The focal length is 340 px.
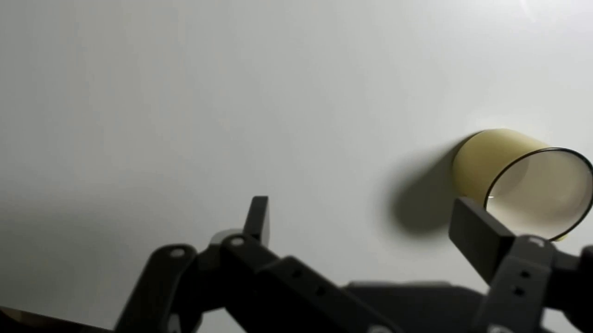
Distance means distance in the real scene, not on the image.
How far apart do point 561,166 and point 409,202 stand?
151mm

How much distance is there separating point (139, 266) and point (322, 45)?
1.151ft

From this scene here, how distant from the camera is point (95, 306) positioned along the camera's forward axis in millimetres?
463

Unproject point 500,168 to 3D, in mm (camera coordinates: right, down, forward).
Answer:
(176, 0, 296)

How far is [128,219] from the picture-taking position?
407 mm

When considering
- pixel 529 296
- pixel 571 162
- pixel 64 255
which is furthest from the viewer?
pixel 64 255

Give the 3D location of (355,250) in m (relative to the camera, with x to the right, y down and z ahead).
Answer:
(0.072, 0.105, 0.429)

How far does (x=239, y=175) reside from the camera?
385 mm

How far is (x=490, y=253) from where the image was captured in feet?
0.421

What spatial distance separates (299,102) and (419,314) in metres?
0.287

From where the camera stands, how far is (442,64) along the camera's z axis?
337 millimetres

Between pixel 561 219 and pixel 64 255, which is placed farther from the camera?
pixel 64 255

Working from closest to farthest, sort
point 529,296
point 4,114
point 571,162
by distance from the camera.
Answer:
point 529,296, point 571,162, point 4,114

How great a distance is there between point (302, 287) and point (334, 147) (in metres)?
0.293

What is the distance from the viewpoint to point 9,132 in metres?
0.363

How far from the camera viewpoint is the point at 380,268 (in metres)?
0.440

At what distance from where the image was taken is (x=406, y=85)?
0.346 metres

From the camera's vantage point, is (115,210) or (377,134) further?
(115,210)

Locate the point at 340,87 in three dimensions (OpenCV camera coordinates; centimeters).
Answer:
(4.3, -8.2, 34.6)

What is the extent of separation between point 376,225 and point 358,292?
0.331m

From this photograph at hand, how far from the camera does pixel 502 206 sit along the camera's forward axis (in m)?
0.377

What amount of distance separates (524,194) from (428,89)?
162mm

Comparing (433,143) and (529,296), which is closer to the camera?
(529,296)
